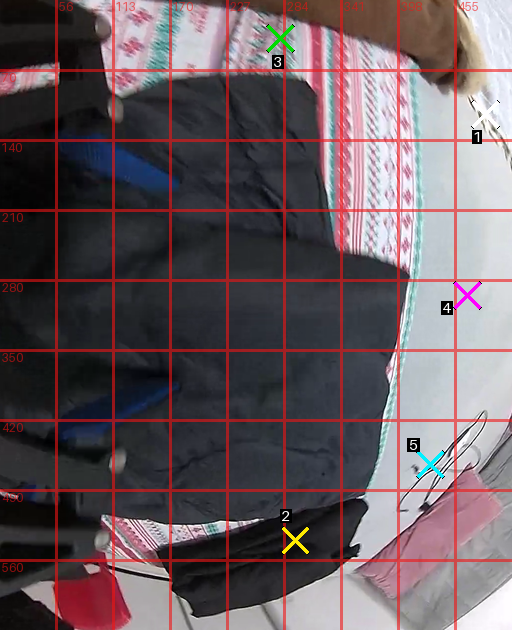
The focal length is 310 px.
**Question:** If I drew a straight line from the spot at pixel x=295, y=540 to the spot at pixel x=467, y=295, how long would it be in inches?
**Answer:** roughly 19.0 inches

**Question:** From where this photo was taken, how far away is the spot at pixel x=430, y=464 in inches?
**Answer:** roughly 25.6 inches

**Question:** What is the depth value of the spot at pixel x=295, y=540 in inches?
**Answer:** roughly 15.1 inches

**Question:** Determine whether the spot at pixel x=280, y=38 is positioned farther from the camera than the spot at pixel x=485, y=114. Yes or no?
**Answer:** no

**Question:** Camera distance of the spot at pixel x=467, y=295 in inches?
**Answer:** roughly 16.6 inches

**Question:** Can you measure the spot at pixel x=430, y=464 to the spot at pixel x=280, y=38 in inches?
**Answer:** roughly 35.8 inches

